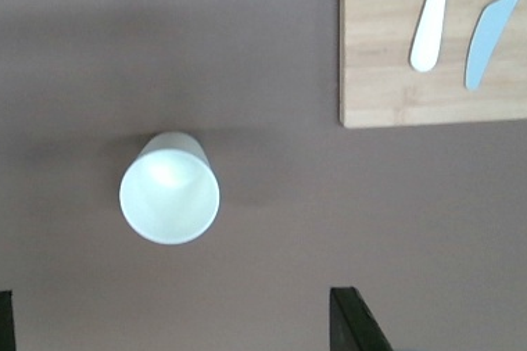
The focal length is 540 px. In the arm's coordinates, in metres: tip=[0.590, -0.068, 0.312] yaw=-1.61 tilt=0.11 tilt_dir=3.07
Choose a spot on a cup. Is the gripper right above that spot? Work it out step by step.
Cup: pixel (168, 186)
Spot straight below the gripper: (191, 88)
Gap right in the image ≈ -0.023 m
Gap up in the image ≈ -0.089 m
Image right, in the arm's axes = (cos(yaw), sin(yaw)) = (cos(-1.61), sin(-1.61)) = (-0.039, -0.999)
Image up, in the arm's axes = (-sin(yaw), cos(yaw)) = (0.999, -0.039)
Move = gap right × image right + gap up × image up = -0.023 × (-0.039, -0.999) + (-0.089) × (0.999, -0.039) = (-0.088, 0.026) m
New position = tip + move = (0.590, -0.068) + (-0.088, 0.026) = (0.502, -0.042) m
Distance to move = √((-0.088)² + 0.026²) = 0.092 m
Lined up (within 0.02 m)? 0.092 ≥ 0.02, so no
